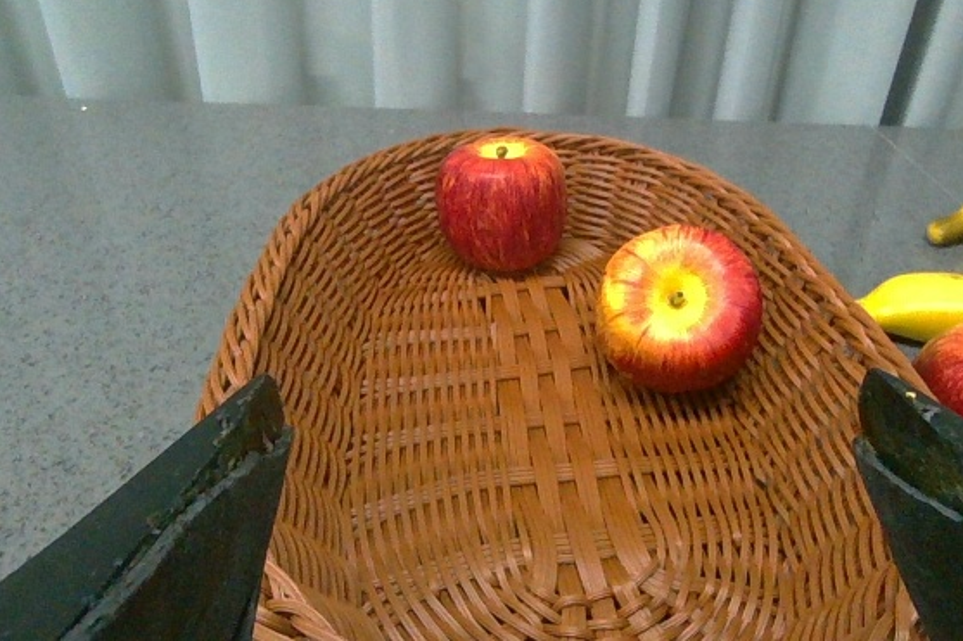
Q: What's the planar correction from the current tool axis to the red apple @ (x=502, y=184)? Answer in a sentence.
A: It's 0.2 inches left and 3.0 inches down.
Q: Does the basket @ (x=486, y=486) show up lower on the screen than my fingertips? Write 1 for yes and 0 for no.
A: 1.
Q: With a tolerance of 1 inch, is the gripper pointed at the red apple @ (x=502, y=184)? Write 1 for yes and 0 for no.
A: 0
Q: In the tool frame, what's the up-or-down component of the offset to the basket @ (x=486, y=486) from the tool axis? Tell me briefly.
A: Should be 5.5 inches down.
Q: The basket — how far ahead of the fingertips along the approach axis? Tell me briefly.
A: 3.9 inches ahead.
